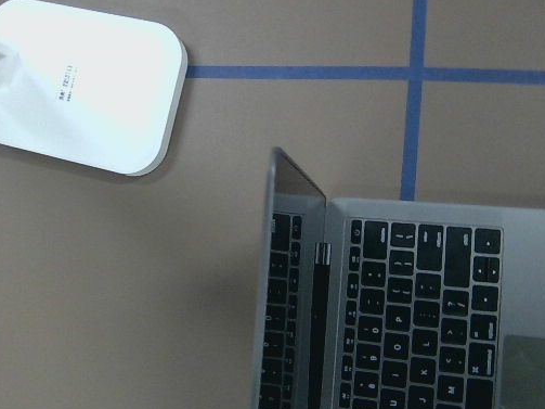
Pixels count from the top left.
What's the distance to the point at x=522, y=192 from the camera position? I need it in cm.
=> 34.7 centimeters
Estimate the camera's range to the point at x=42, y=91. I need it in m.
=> 0.406 meters
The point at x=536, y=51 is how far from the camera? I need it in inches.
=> 13.8 inches
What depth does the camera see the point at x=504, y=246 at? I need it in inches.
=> 13.3 inches
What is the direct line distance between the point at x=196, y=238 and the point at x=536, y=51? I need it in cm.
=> 27.9 centimeters
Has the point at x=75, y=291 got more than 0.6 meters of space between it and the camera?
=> no
